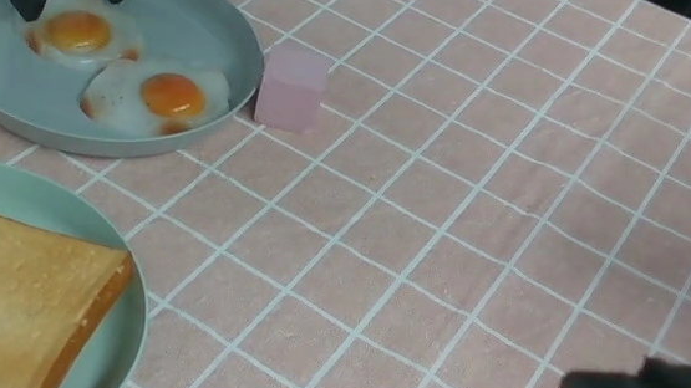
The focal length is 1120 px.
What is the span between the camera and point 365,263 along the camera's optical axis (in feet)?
2.115

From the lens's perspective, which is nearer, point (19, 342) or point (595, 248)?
point (19, 342)

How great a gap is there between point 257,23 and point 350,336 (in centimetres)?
28.9

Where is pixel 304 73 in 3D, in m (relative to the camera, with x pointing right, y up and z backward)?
(-0.026, 0.075, -0.705)

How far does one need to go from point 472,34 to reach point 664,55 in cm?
15.3

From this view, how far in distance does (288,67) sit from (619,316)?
243mm

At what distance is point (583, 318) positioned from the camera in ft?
2.125

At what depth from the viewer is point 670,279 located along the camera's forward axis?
0.690 meters

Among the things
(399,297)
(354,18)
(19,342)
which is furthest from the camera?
(354,18)

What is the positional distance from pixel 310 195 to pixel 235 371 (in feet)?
0.498

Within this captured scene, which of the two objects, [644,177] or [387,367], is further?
[644,177]

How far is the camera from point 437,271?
65.0cm

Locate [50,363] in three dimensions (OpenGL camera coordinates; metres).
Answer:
(-0.130, -0.076, -0.487)

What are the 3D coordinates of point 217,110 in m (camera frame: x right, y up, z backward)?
(-0.078, 0.052, -0.685)

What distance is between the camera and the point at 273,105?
2.306ft

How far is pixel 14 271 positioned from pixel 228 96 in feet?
0.718

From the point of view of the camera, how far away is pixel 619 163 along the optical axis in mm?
770

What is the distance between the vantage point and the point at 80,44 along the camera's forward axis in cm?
69.0

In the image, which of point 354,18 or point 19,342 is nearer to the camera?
point 19,342

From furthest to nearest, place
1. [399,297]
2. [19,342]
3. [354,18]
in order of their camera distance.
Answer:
[354,18] → [399,297] → [19,342]

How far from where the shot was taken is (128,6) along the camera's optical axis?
737 millimetres

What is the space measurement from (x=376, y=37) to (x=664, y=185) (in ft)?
0.721

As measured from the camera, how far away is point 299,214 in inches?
26.07
